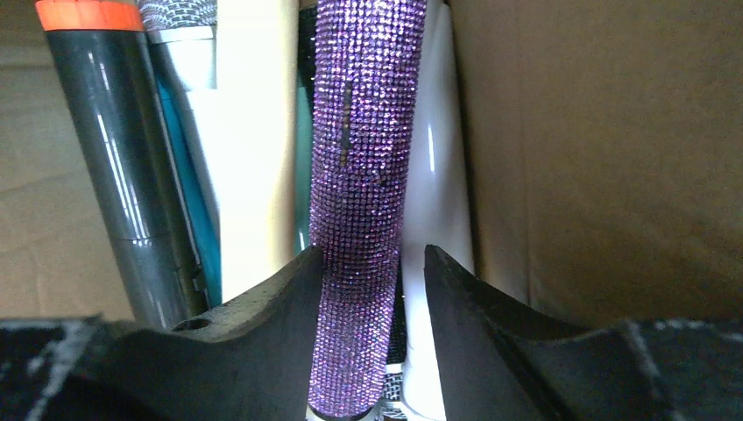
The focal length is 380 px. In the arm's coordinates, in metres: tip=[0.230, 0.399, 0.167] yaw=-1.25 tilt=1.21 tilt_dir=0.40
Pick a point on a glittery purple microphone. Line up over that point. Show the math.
Glittery purple microphone: at (370, 30)
Spot straight below the gripper: (373, 255)
Gap right in the picture ≈ 0.008 m
Gap up in the picture ≈ 0.067 m
Picture right, in the arm's axes = (cos(yaw), sin(yaw)) = (cos(-1.25), sin(-1.25)) = (0.315, -0.949)
Picture up, in the arm's axes = (-sin(yaw), cos(yaw)) = (0.949, 0.315)
Move = gap right × picture right + gap up × picture up = 0.008 × (0.315, -0.949) + 0.067 × (0.949, 0.315) = (0.066, 0.014) m
Goal = tip + move = (0.230, 0.399) + (0.066, 0.014) = (0.296, 0.413) m
Length of the move = √(0.066² + 0.014²) = 0.067 m
Lined up before moving (within 0.02 m)? 0.067 ≥ 0.02, so no
